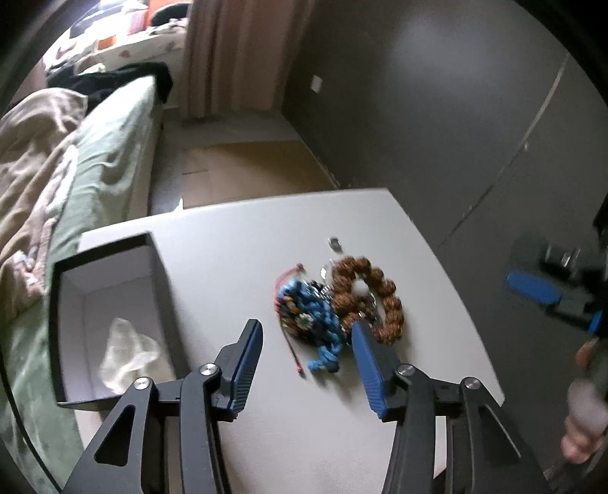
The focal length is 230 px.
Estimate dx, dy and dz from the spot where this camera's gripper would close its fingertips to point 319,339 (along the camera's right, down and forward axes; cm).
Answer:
(1.2, 2.7, 5.5)

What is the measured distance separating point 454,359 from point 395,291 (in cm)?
10.9

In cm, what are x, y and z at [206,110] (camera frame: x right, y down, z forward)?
(-61.9, -95.5, 113.1)

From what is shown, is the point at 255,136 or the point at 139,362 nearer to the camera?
the point at 139,362

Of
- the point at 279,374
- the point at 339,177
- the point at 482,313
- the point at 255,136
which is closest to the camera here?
the point at 279,374

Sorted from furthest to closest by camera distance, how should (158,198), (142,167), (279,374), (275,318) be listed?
(158,198), (142,167), (275,318), (279,374)

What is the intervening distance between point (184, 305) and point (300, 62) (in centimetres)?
152.5

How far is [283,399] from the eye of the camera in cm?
16.2

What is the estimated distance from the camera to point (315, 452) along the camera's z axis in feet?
0.462

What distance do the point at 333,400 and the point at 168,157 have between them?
1235mm

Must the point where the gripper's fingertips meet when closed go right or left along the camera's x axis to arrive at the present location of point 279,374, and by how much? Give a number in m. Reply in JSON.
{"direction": "left", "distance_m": 0.021}

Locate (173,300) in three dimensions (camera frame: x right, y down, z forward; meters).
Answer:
(-0.118, 0.032, 0.183)

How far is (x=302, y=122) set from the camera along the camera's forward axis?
3.944ft

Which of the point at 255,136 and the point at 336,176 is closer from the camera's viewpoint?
the point at 336,176

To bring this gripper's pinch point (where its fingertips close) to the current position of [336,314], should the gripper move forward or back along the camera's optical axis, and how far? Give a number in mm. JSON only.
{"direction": "forward", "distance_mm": 56}

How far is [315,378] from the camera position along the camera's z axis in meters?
0.177

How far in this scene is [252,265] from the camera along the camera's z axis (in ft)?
0.729

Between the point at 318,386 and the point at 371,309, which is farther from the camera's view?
the point at 371,309

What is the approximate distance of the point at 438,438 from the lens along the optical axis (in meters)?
0.157

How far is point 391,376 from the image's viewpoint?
2.91 inches

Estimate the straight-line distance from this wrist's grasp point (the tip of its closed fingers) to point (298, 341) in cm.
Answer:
6.9

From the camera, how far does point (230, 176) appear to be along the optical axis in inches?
37.25

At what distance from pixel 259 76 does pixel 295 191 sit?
881 mm

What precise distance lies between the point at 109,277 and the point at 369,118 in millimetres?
928

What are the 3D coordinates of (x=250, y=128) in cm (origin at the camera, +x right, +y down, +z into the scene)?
(-33.4, -82.4, 122.0)

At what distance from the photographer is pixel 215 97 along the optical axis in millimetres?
1068

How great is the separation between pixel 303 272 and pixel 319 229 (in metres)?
0.063
